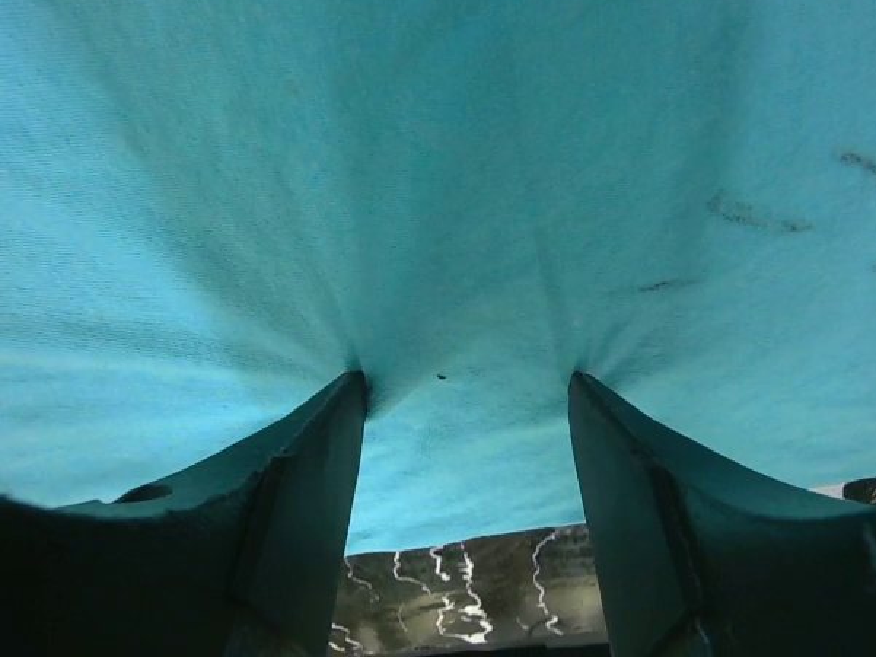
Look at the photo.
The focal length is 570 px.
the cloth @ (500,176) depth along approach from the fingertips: 0.010 m.
